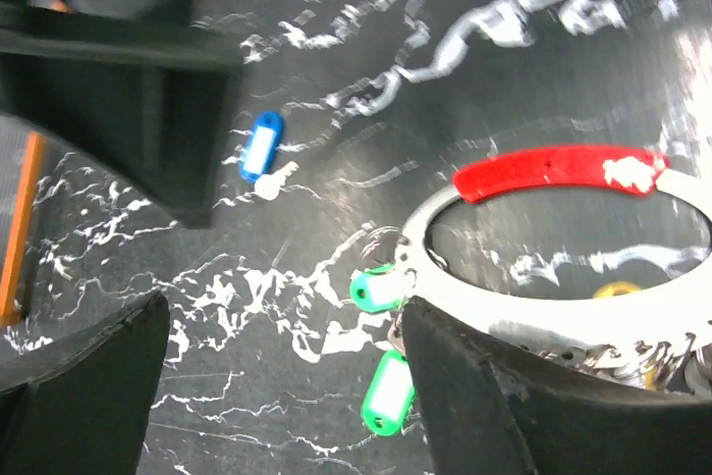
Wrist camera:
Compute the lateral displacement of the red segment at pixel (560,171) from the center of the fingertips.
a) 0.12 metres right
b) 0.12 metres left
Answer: a
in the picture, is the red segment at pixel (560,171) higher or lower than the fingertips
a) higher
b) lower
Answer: a
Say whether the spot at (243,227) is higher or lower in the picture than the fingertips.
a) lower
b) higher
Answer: b
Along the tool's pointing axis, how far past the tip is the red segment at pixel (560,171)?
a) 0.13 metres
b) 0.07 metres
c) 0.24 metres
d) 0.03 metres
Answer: b
